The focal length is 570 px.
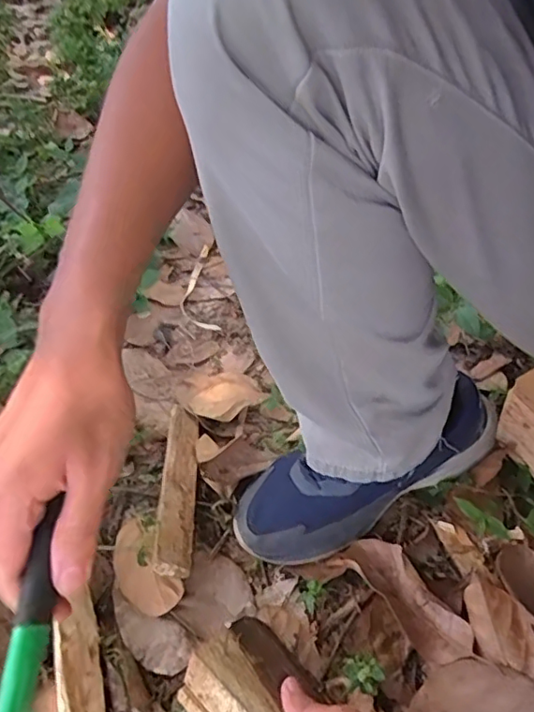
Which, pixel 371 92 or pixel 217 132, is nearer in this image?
pixel 371 92

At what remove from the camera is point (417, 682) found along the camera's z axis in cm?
47.3

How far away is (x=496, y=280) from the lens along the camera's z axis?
1.143 ft

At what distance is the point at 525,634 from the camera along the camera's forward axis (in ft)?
1.489

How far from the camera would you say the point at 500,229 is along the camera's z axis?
32.0 centimetres

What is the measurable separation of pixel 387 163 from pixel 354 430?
0.246m

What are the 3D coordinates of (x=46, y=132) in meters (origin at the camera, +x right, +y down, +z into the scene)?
(-0.472, -0.478, 1.213)

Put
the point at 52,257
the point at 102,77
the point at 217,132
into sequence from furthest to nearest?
1. the point at 102,77
2. the point at 52,257
3. the point at 217,132

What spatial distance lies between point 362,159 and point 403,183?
0.082 feet

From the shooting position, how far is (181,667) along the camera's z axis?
482mm

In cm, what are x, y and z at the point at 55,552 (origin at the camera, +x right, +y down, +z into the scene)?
(-10.6, 9.8, 28.3)

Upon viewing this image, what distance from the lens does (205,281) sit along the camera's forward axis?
87.2 centimetres

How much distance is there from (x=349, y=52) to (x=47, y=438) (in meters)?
0.228

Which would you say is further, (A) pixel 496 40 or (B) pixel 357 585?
(B) pixel 357 585

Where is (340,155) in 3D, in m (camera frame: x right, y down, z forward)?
(0.036, -0.099, 0.280)

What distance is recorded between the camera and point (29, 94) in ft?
4.813

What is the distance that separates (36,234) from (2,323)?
18.8 centimetres

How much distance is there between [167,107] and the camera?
1.180ft

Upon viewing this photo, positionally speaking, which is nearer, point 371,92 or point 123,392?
point 371,92

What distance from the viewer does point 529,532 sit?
1.809ft

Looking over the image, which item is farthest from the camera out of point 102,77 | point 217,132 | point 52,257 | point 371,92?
point 102,77

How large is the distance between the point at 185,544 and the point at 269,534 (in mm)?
80

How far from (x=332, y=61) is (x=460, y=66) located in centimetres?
6.2
